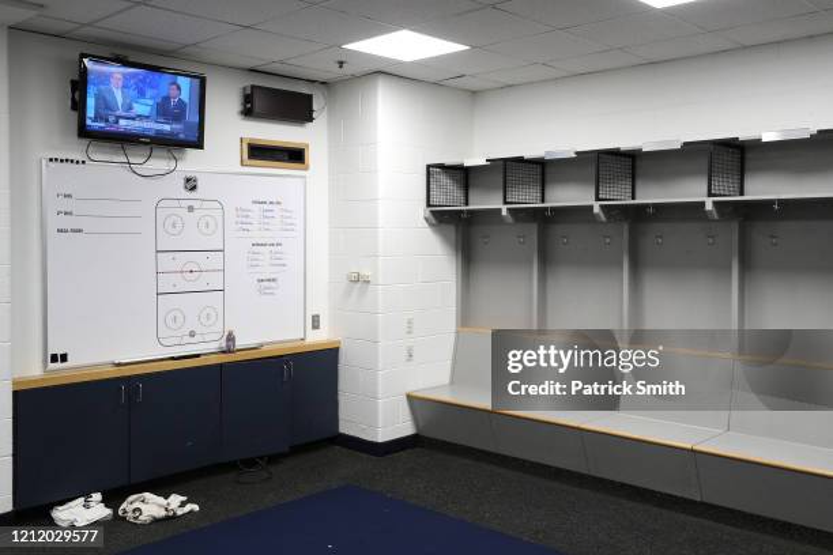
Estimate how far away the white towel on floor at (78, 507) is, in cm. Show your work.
Edges: (55, 524), (111, 508)
Physical size ≈ 32.5 cm
Size in pixels = sqrt((111 - 55)^2 + (524 - 508)^2) = 58 px
Focal length ≈ 740 px
Depth = focal length * physical size / size in pixels = 740 * 32.5 / 58 = 414.7 cm
